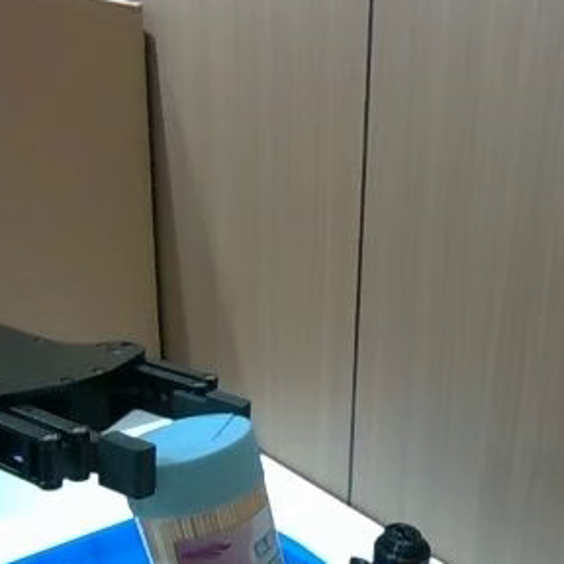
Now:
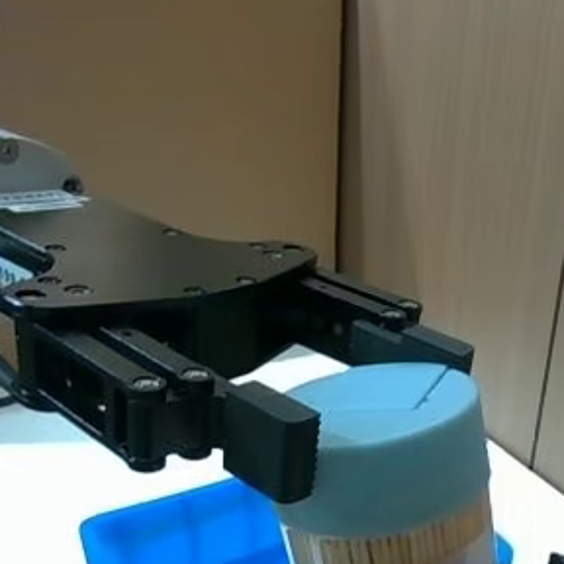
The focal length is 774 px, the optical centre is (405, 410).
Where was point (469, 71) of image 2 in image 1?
[264, 172]
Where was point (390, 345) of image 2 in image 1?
[198, 404]
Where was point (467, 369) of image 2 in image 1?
[247, 414]
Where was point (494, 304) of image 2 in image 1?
[304, 366]
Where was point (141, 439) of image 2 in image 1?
[47, 471]
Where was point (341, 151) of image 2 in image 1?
[158, 238]
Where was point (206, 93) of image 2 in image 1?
[25, 193]
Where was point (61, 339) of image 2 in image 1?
out of view
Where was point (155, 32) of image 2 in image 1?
out of view
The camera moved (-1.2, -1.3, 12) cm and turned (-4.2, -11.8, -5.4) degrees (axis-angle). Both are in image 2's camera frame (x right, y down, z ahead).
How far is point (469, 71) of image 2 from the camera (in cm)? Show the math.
Match in image 1: (264, 172)
Lens distortion: small
Without the rotation = (264, 172) rotated by (4.2, 11.8, 5.4) degrees = (449, 107)
Shift in y = 107 - 71 = 36 px
Pixels from centre = 107 - 410 = -303 px
Depth = (focal length × move down - pixels from centre × move ahead) / shift = (774 × (-1.3) - (-303) × 12) / 36 = (-1006.2 - (-3636)) / 36 = 2629.8 / 36 = 73.1 cm
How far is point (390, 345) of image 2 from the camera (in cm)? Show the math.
Match in image 1: (198, 404)
Lens distortion: small
Without the rotation = (198, 404) rotated by (4.2, 11.8, 5.4) degrees = (366, 337)
Shift in x = 366 - 390 = -24 px
Pixels from centre = 366 - 405 = -39 px
Depth = (focal length × move right - pixels from centre × move ahead) / shift = (774 × (-1.2) - (-39) × 12) / (-24) = (-928.8 - (-468)) / (-24) = -460.8 / (-24) = 19.2 cm
